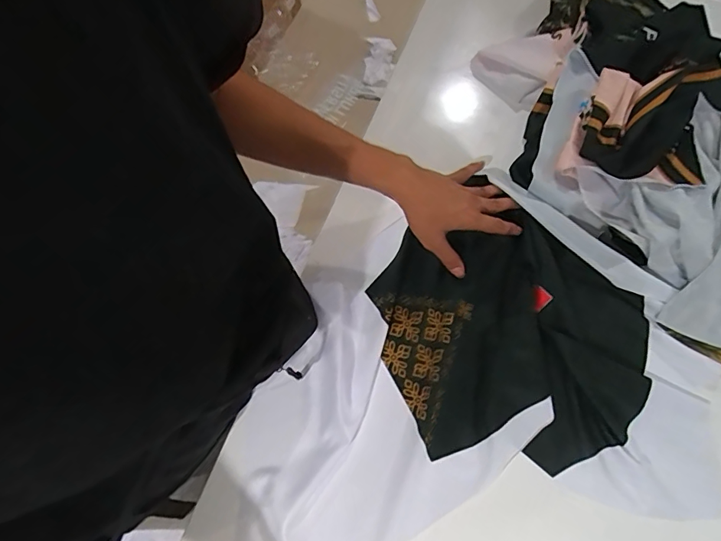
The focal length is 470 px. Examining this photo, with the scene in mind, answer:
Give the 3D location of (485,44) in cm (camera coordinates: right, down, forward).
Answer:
(19.5, -35.2, 71.1)

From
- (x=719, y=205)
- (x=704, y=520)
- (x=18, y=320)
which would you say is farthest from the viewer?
(x=719, y=205)

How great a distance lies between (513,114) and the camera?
0.670 metres

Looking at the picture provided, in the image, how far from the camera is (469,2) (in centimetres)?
71.1

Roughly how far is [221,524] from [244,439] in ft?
0.285

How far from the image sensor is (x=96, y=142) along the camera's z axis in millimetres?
368

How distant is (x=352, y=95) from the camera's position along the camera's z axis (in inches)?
71.42

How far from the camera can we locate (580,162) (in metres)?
0.571

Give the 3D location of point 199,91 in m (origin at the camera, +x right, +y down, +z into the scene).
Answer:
(-0.118, -0.133, 0.356)

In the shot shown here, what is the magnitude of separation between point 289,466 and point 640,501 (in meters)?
0.380

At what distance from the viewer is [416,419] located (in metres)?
0.524

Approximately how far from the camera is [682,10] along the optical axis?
29.35 inches

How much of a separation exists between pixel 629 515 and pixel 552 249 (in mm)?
304

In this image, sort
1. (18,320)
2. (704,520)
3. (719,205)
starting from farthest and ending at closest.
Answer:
(719,205)
(704,520)
(18,320)

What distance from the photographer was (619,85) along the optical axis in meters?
0.598

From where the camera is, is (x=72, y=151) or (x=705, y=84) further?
(x=705, y=84)

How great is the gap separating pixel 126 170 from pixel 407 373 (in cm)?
35.1

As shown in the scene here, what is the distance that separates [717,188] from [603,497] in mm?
410

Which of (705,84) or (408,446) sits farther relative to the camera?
(705,84)

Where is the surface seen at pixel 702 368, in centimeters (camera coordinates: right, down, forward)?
(39.9, 11.4, 51.0)

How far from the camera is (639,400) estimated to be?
496 millimetres

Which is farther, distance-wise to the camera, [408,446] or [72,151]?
[408,446]

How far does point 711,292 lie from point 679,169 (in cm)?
16.4
